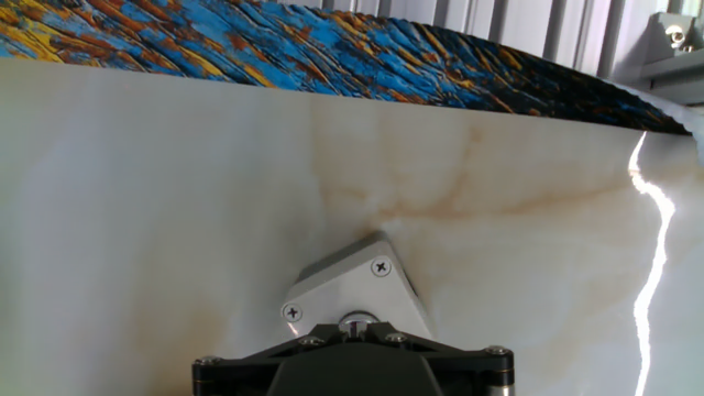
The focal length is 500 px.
What's the depth of the point at (473,102) in this frame? (in cm)
Approximately 36.3 cm.
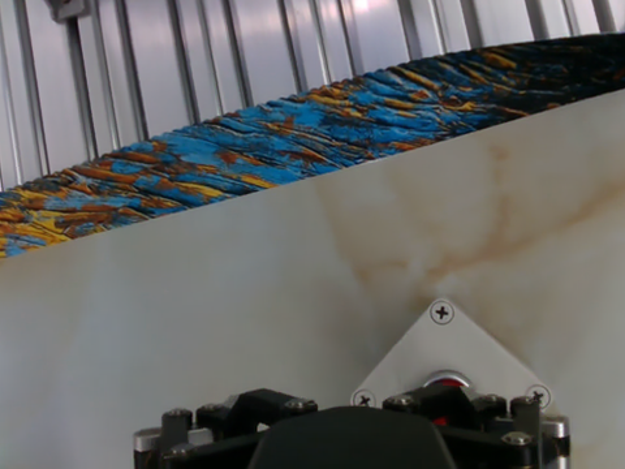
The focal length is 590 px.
What's the depth of the point at (406,120) in this frame? (in cm)
Approximately 39.1 cm.
